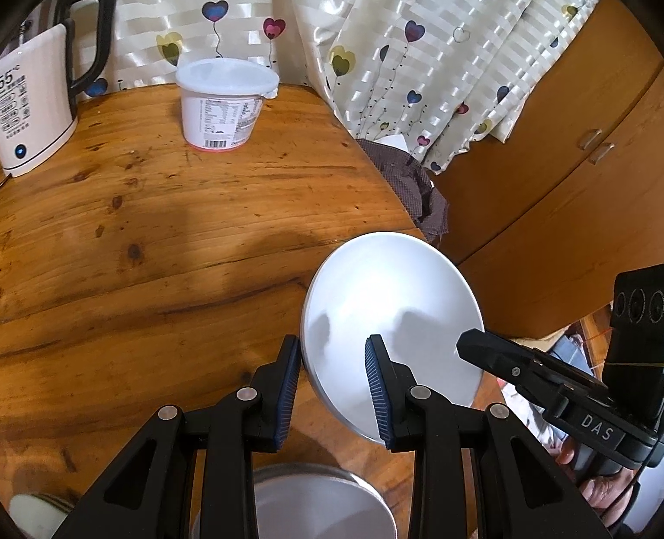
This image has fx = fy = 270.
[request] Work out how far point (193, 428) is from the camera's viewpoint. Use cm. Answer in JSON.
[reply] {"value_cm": 6.2}
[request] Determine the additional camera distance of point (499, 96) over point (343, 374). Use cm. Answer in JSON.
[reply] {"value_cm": 40.2}
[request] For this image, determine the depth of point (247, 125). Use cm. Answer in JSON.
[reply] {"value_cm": 26.0}
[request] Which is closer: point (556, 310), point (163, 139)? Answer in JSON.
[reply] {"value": "point (163, 139)"}
